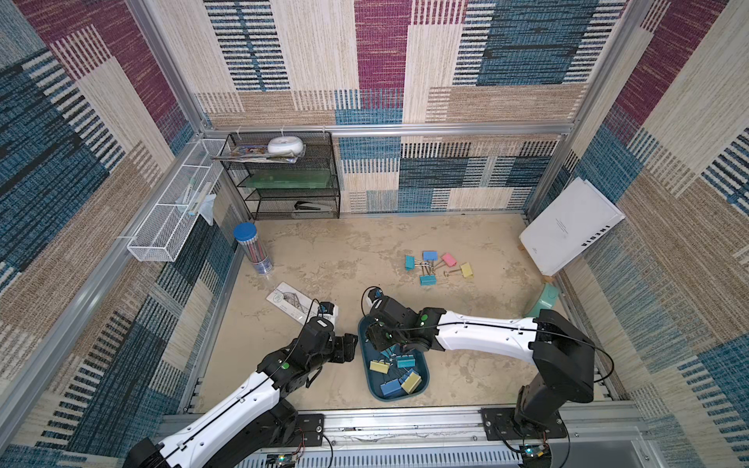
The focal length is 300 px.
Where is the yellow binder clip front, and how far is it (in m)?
(410, 384), 0.789 m
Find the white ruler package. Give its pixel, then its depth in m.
(297, 304), 0.975 m
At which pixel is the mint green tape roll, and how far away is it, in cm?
(550, 293), 84.9 cm
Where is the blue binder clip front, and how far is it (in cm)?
(390, 387), 80.3 cm
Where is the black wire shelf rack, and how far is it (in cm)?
(284, 175), 108.6 cm
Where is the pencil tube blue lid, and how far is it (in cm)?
(245, 234), 90.8 cm
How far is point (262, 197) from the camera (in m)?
1.184
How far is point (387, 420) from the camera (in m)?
0.775
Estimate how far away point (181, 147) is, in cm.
87.0
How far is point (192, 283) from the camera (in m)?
0.903
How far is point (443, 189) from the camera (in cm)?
119.0
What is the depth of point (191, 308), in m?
0.893
